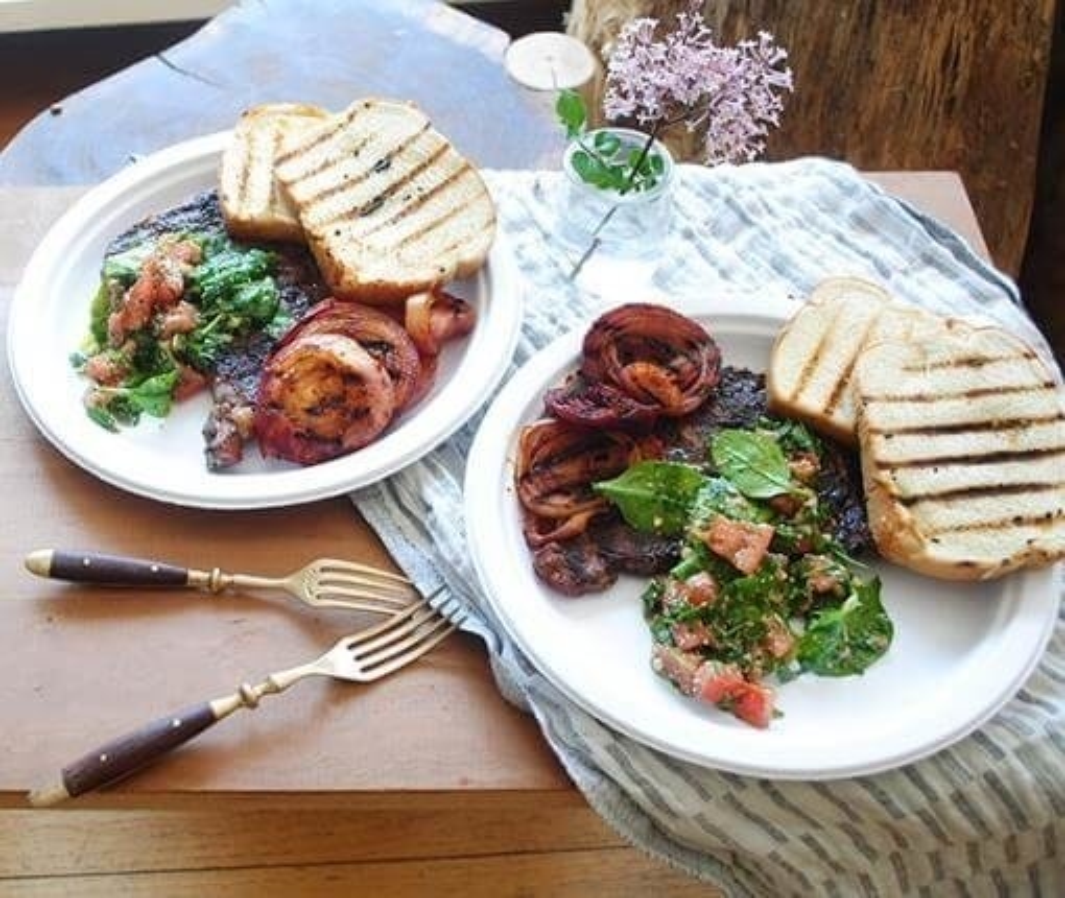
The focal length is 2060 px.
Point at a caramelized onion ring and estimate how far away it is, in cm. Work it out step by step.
Position in the image: (322, 399)
Edge pixels: (255, 433), (383, 368)
Apparent size = √((383 − 255)² + (433 − 368)²) = 144 px
True size ≈ 7.0 cm
Distance = focal length × true size / apparent size = 2060 × 7.0 / 144 = 100.1 cm
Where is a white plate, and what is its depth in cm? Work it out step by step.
Position in the image: (180, 431)
Edge pixels: (9, 322), (472, 410)
Apparent size = √((472 − 9)² + (410 − 322)²) = 471 px
True size ≈ 23.8 cm
Distance = focal length × true size / apparent size = 2060 × 23.8 / 471 = 104.1 cm
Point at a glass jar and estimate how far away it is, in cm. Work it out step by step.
Position in the image: (614, 207)
Edge pixels: (614, 255), (617, 128)
Apparent size = √((617 − 614)² + (255 − 128)²) = 127 px
True size ≈ 6.8 cm
Distance = focal length × true size / apparent size = 2060 × 6.8 / 127 = 110.3 cm
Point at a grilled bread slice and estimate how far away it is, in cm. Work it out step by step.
Position in the image: (387, 203)
Edge pixels: (301, 134), (472, 272)
Apparent size = √((472 − 301)² + (272 − 134)²) = 220 px
True size ≈ 11.6 cm
Distance = focal length × true size / apparent size = 2060 × 11.6 / 220 = 108.6 cm
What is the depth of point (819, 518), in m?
0.964
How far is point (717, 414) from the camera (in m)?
1.008
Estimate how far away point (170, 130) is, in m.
1.338
